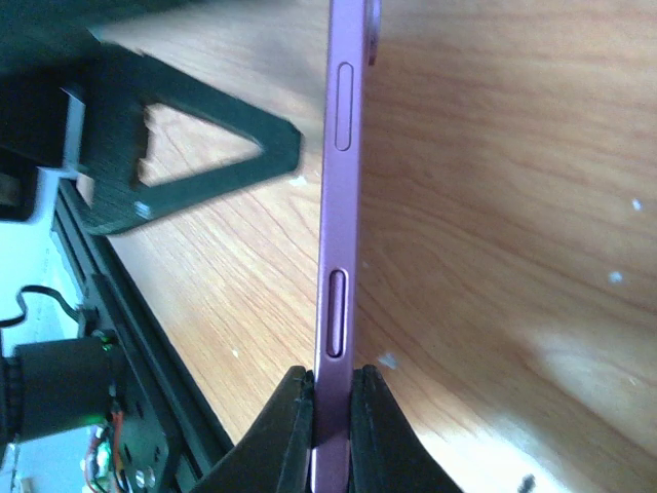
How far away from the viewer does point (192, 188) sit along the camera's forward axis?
133 mm

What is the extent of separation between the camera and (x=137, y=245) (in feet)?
0.99

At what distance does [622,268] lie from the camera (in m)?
0.09

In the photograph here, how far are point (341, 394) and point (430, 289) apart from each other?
58 millimetres

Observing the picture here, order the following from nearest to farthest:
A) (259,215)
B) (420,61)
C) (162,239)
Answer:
1. (420,61)
2. (259,215)
3. (162,239)

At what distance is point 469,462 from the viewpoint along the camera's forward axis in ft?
0.37

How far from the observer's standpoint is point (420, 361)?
12.6 cm

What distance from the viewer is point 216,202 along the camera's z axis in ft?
0.72

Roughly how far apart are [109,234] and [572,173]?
0.475 ft

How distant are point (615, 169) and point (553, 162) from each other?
1.4 centimetres

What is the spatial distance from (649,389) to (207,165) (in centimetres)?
21.2

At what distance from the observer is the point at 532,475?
0.334 ft

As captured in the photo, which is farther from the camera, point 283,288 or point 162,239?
point 162,239

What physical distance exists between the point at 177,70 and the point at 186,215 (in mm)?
122

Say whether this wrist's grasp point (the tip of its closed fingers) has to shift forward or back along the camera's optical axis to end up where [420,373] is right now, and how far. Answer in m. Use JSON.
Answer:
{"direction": "forward", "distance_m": 0.030}

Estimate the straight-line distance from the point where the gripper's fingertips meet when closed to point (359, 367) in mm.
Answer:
50

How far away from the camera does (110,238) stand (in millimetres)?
346

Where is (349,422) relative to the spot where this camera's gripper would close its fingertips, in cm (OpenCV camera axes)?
(0.3, 0.3, -1.6)

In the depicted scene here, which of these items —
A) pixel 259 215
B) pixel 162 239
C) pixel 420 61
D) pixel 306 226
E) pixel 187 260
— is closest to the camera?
pixel 420 61

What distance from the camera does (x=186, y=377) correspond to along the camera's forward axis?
0.804ft

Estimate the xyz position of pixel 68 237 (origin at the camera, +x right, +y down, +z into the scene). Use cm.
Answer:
(-29.3, -0.8, 44.8)

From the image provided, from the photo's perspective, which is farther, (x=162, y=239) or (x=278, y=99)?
(x=162, y=239)

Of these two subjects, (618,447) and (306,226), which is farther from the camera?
(306,226)

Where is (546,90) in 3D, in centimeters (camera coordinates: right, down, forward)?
(5.6, -3.9, 10.2)

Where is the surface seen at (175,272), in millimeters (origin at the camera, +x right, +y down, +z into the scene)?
(-97, 18, 254)

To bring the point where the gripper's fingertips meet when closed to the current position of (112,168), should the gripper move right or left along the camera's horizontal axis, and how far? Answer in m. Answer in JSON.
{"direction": "left", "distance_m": 0.075}

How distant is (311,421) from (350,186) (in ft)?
0.15
